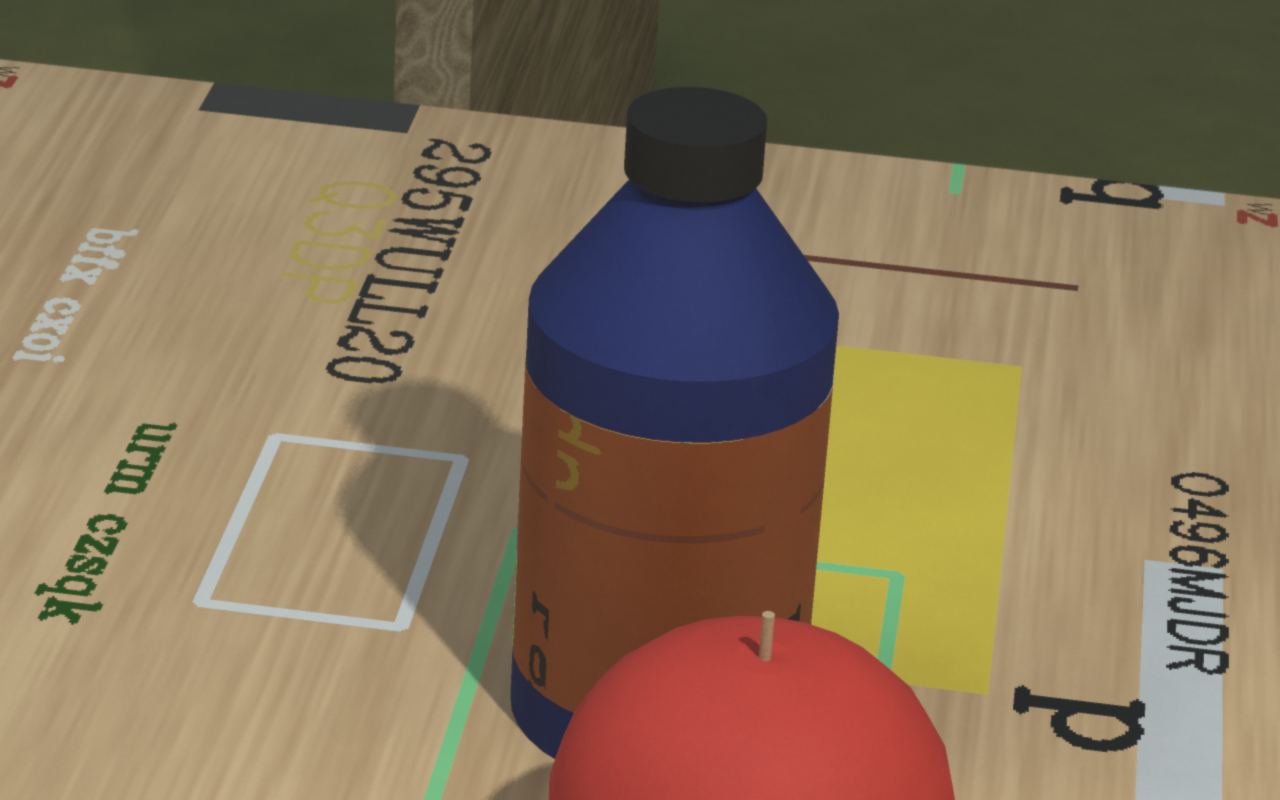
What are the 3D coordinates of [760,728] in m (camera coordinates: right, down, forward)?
(0.024, 0.064, 0.736)

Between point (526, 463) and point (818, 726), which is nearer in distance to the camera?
point (818, 726)

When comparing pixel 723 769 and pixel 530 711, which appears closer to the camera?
pixel 723 769

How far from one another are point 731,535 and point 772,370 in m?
0.040

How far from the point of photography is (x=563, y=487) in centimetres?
81.9

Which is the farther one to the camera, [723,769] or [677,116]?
[677,116]

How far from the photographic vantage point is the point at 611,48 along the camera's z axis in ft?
7.592

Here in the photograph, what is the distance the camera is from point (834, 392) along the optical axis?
1.010 meters

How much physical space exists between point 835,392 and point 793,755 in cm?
28.6

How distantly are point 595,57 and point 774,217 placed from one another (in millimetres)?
1431

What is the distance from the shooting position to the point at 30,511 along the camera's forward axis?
0.934m

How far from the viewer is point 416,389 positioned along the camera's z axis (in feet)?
3.277

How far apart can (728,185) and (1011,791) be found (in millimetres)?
159

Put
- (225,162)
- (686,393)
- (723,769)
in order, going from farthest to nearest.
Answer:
(225,162) > (686,393) > (723,769)

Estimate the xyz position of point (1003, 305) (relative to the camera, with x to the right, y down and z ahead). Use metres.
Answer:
(0.102, -0.027, 1.060)

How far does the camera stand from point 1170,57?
2744 mm

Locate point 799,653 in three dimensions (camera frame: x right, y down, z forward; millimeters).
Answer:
(32, 51, 755)

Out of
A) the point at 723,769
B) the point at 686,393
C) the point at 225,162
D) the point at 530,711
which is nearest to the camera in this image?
the point at 723,769

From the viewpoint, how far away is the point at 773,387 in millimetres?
801

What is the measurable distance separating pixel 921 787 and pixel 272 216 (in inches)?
15.54

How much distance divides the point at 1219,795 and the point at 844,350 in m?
0.218

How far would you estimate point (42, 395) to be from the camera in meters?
0.985

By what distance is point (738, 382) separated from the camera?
79.6 cm
